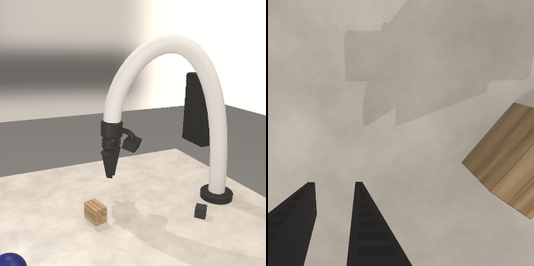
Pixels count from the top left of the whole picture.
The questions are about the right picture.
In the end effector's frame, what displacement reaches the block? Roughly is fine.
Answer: Right 99 mm, then up 8 mm, then forward 26 mm
